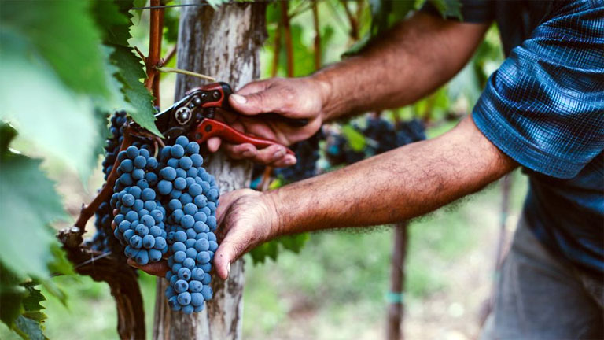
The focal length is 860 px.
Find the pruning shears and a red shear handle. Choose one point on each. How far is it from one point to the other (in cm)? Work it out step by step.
Pruning shears: pixel (204, 120), depth ~ 102.5 cm
Red shear handle: pixel (228, 134), depth ~ 107.3 cm
Gap in the image plane ~ 2.9 cm
Depth gap = 107.3 - 102.5 = 4.8 cm
Total distance = sqrt(gap in the image plane**2 + depth gap**2) = sqrt(2.9**2 + 4.8**2) = 5.6 cm
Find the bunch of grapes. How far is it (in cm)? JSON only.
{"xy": [169, 218], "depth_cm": 91.9}
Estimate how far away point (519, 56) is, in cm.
105.9
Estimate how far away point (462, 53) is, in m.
1.41
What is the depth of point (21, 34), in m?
0.68
